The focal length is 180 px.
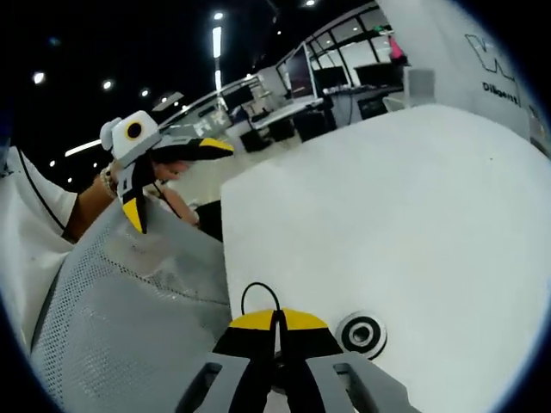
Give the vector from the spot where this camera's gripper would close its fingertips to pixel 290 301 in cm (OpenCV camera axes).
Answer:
(0.9, 2.5, 5.0)

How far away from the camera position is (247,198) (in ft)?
1.291

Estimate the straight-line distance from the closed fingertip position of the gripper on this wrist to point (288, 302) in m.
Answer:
0.057

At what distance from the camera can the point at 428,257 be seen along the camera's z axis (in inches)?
5.57

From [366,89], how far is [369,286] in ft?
7.225

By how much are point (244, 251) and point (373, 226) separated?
0.596 feet

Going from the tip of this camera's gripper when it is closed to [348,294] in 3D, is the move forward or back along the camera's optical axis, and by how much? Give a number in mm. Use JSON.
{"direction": "forward", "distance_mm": 32}

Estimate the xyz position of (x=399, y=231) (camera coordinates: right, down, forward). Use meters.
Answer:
(0.145, 0.016, 0.182)

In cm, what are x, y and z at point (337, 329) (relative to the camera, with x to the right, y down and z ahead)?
(4.7, 8.8, 12.0)

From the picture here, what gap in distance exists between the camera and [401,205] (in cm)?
21.0

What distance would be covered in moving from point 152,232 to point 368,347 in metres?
0.281

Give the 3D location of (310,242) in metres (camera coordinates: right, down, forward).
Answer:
(0.041, 0.030, 0.229)

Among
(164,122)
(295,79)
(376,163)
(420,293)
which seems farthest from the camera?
(164,122)

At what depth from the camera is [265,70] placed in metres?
3.647

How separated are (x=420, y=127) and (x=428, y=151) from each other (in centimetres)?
19.3

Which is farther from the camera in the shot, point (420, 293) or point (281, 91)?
point (281, 91)

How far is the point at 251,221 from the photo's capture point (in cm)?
31.8

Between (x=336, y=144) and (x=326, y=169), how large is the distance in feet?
0.476

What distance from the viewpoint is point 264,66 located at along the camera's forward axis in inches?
140.48

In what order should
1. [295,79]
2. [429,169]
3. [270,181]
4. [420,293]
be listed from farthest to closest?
[295,79] → [270,181] → [429,169] → [420,293]

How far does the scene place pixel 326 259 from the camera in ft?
0.654

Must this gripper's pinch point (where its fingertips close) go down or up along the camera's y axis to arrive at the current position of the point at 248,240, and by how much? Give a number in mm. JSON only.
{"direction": "up", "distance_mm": 27}

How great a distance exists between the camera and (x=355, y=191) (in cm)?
27.1

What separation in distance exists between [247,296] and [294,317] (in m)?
0.127

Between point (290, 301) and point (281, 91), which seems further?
point (281, 91)

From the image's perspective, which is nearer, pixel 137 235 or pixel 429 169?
pixel 137 235

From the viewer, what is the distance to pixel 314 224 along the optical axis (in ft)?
0.823
